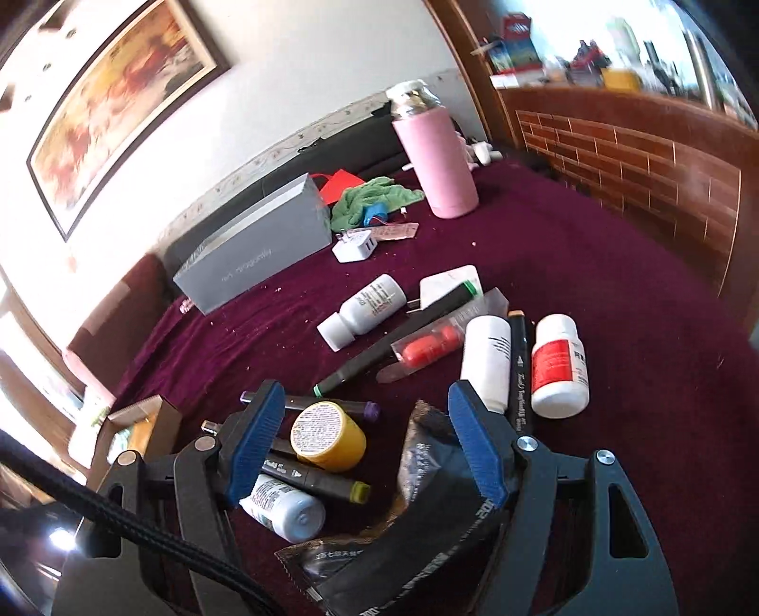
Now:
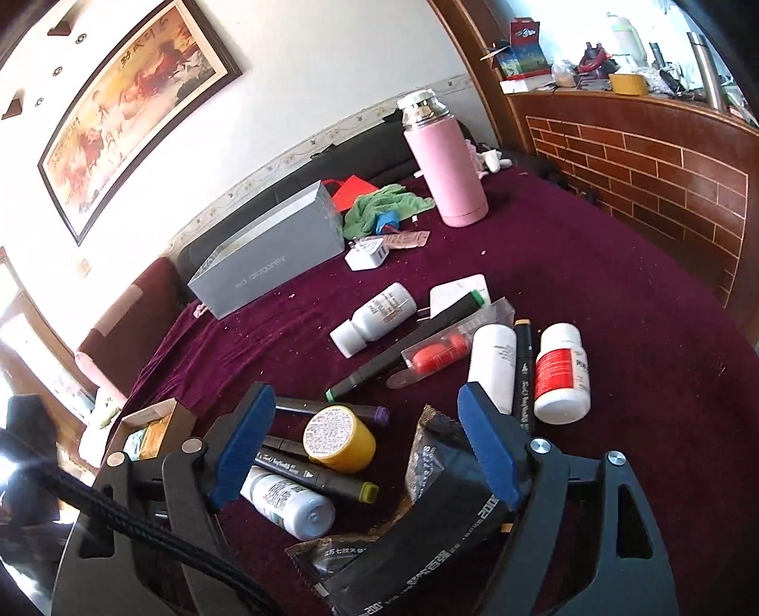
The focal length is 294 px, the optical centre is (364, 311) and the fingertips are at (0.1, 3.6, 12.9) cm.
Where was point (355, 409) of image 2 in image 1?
[343, 404]
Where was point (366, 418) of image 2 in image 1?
[356, 414]
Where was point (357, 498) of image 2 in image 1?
[347, 498]
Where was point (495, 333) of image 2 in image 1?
[488, 324]
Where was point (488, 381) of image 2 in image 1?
[482, 374]
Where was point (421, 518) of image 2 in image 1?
[416, 518]
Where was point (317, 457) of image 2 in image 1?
[305, 455]
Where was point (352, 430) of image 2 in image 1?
[341, 426]
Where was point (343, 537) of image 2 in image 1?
[334, 539]
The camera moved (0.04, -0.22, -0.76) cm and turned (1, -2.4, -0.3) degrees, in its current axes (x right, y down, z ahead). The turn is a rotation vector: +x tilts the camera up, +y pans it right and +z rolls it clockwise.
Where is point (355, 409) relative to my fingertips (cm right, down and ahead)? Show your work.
Same point in image 1: (343, 404)
Lens distortion: small
Without the rotation = (343, 404) rotated by (-1, 2.4, 0.3) degrees = (355, 409)
Parallax in x = 355 - 355 = 0 px, too small to triangulate
Depth by eye ≈ 20.3 cm
Right of the camera ≈ -0.7 cm
Down from the camera ≈ 7.0 cm
From the fingertips = (right, down, depth) - fingertips = (-0.7, 7.0, 20.3) - (0.1, 3.6, 12.9) = (-0.8, 3.4, 7.4) cm
Would the fingertips close on that exact spot? no
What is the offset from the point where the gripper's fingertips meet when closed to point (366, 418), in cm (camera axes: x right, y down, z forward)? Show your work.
Same point in image 1: (356, 414)
Lens distortion: small
Without the rotation = (356, 414) rotated by (-1, 2.4, 0.3) degrees = (368, 420)
Parallax in x = 368 - 366 = 2 px, too small to triangulate
Depth by eye ≈ 19.5 cm
Right of the camera ≈ 0.2 cm
Down from the camera ≈ 7.5 cm
From the fingertips = (right, down, depth) - fingertips = (0.2, 7.5, 19.5) - (0.1, 3.6, 12.9) = (0.1, 3.9, 6.6) cm
Would the fingertips close on that exact spot? no
